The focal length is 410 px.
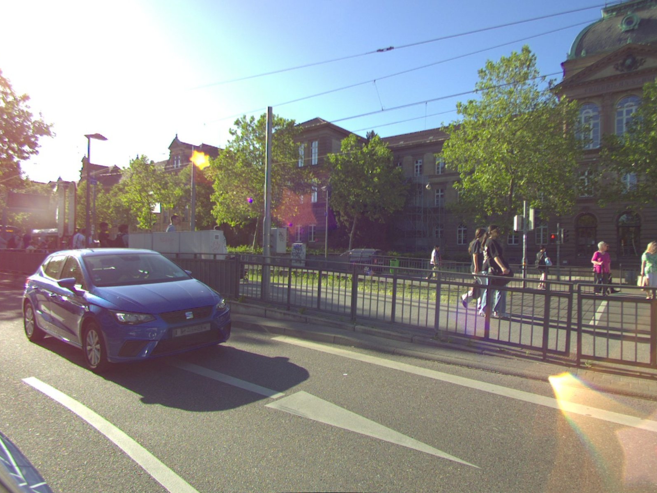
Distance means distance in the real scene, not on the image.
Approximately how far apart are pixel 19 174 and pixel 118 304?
63748mm

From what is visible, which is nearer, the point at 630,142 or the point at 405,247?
the point at 630,142

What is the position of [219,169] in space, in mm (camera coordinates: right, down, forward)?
(-10552, -7267, 39503)

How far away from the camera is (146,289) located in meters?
5.47

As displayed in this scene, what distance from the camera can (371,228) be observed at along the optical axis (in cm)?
4562

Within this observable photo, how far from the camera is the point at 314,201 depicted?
165 ft

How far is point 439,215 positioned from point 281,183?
2297 centimetres

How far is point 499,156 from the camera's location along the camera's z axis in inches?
897

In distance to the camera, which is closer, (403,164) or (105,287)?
(105,287)

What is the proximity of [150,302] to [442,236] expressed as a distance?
51.2 meters

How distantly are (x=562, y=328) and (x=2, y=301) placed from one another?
1368 cm

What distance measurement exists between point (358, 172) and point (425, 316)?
26461 millimetres

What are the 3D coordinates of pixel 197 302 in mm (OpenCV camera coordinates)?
(-1762, 739, 5537)

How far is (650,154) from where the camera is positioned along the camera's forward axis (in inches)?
771

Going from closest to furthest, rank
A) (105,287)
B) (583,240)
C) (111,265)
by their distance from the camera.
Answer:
(105,287) < (111,265) < (583,240)

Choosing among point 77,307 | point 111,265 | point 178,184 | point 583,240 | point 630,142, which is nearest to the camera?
point 77,307

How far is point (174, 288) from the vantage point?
5792mm

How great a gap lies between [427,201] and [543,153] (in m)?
31.8

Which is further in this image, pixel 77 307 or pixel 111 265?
pixel 111 265

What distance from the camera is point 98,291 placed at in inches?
207

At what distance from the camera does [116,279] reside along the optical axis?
672 centimetres

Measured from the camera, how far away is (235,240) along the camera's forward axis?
6225 cm

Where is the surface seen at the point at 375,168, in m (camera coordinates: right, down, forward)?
(3.95, -6.32, 34.05)
